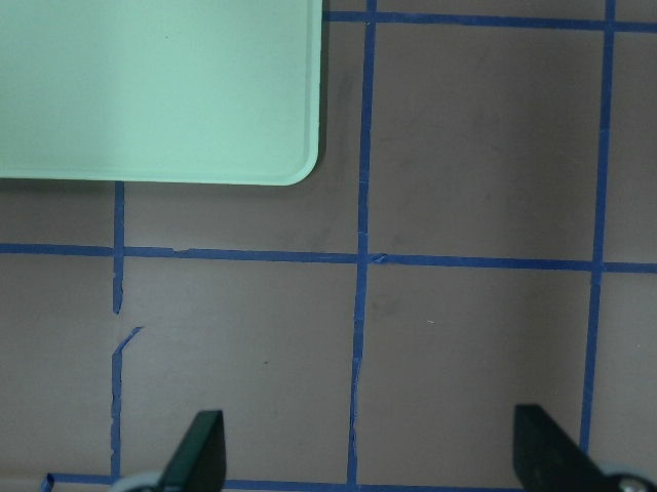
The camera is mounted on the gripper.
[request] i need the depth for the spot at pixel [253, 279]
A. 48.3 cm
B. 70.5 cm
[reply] A
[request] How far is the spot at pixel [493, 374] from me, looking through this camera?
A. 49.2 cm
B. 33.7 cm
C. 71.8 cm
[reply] A
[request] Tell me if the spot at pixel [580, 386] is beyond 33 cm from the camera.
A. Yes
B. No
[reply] A
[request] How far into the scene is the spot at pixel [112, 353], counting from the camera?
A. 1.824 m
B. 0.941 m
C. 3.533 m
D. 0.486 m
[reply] D
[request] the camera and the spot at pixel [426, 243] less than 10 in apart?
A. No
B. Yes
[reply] A
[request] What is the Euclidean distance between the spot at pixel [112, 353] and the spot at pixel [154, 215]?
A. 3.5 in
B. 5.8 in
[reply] B
